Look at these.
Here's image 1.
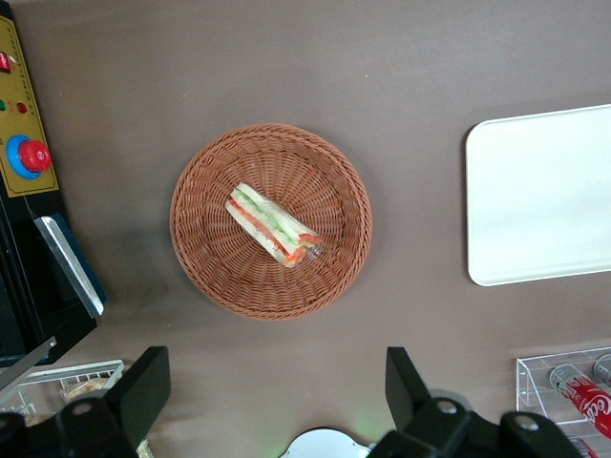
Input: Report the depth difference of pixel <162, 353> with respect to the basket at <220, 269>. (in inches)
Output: -17.7 in
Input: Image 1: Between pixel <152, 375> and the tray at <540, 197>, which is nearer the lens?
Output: pixel <152, 375>
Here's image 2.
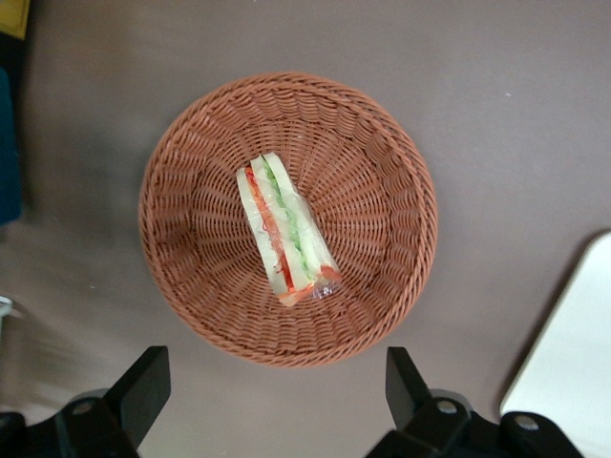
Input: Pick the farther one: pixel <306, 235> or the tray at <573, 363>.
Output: the tray at <573, 363>
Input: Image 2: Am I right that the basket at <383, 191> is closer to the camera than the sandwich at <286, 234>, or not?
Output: no
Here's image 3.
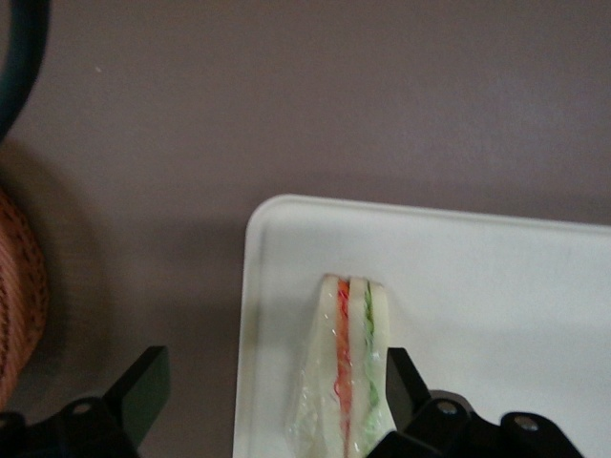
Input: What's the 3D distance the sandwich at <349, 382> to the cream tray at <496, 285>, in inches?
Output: 5.0 in
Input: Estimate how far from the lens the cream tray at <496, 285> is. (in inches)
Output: 10.6 in
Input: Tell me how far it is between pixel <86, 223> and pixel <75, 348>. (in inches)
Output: 4.6 in
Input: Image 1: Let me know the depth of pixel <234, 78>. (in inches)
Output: 21.1 in
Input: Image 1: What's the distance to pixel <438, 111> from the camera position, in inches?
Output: 21.6 in
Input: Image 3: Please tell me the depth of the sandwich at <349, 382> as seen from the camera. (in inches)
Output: 10.8 in
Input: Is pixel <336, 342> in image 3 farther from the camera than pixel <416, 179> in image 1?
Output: no
